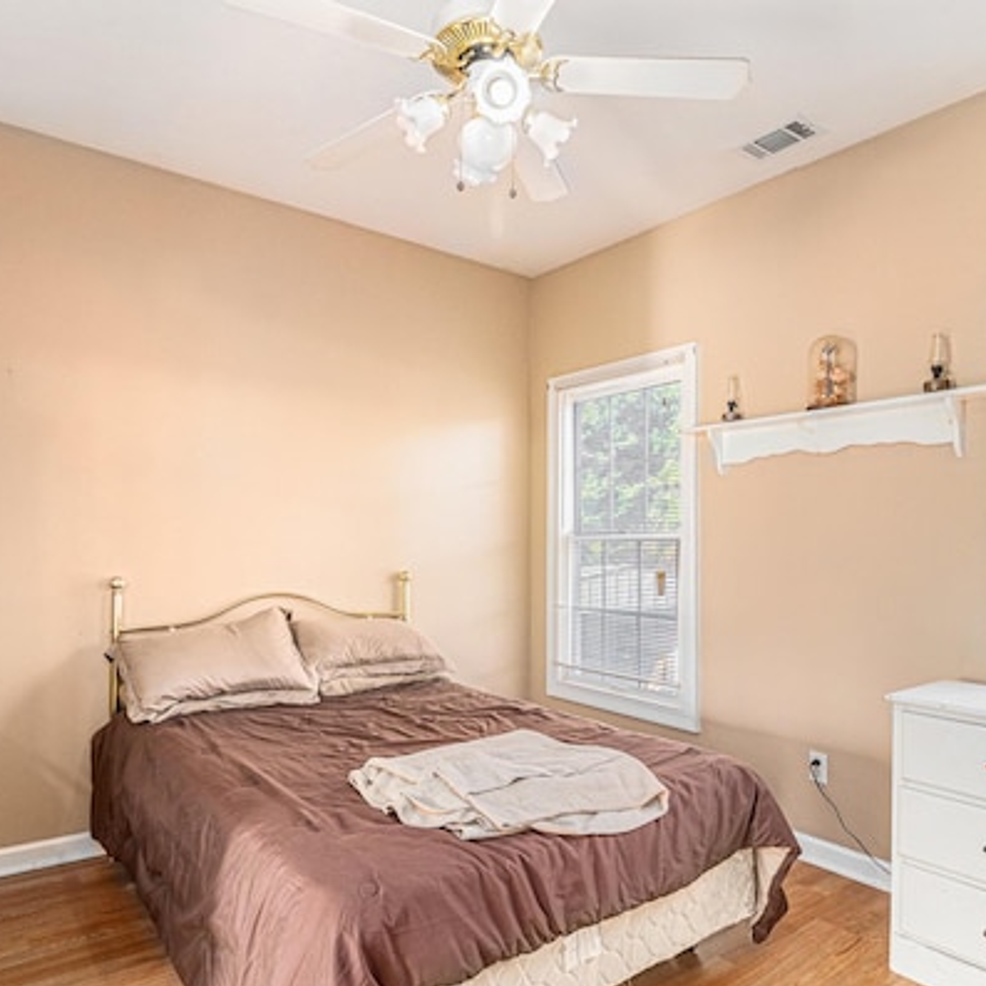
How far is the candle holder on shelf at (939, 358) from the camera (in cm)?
266.6
